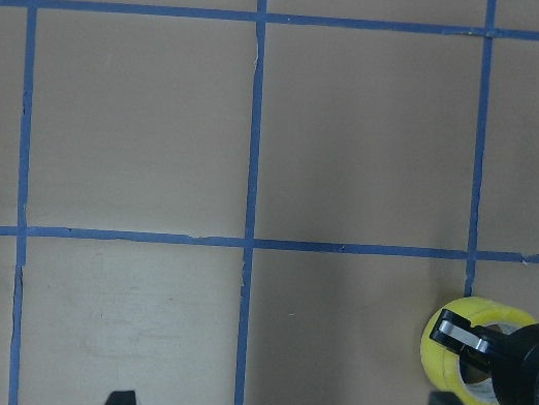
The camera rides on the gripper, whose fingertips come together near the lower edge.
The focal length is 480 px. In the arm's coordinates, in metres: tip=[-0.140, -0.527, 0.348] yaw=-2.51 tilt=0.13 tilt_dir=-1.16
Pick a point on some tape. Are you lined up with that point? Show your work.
Tape: at (441, 366)
Going straight down, the gripper lands at: (246, 291)
Offset right in the picture ≈ 0.186 m
Offset up in the picture ≈ -0.072 m
Picture right, in the arm's axes = (cos(yaw), sin(yaw)) = (cos(-2.51), sin(-2.51)) = (-0.807, -0.590)
Picture up, in the arm's axes = (-sin(yaw), cos(yaw)) = (0.590, -0.807)
Move = offset right × picture right + offset up × picture up = 0.186 × (-0.807, -0.590) + (-0.072) × (0.590, -0.807) = (-0.193, -0.052) m
Target = tip + move = (-0.140, -0.527) + (-0.193, -0.052) = (-0.333, -0.579) m
Distance to move = √((-0.193)² + (-0.052)²) = 0.200 m
Lined up (within 0.02 m)? 0.200 ≥ 0.02, so no
